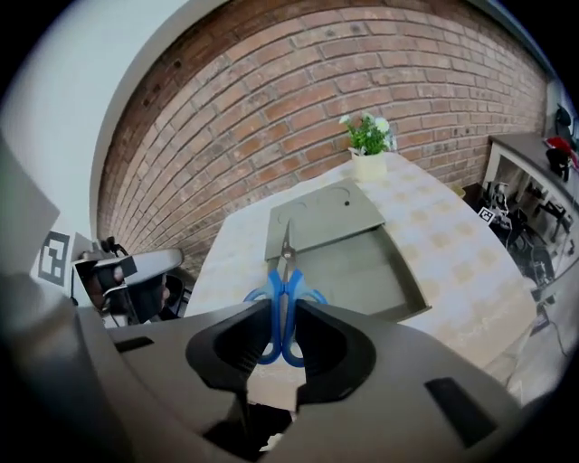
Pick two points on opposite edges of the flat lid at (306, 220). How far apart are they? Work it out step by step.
Actual size ≈ 23.6 cm
Opposite edges: (267, 234), (369, 200)
Size in pixels = √((369 − 267)² + (234 − 200)²) = 108 px
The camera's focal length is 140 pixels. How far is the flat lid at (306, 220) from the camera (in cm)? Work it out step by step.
Distance = focal length × actual size / size in pixels = 140 × 23.6 / 108 = 30.6 cm
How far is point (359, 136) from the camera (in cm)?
30.7
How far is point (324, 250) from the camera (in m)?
0.274
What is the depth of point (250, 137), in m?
0.402
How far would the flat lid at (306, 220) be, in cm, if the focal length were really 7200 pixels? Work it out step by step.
Distance = focal length × actual size / size in pixels = 7200 × 23.6 / 108 = 1573.3 cm
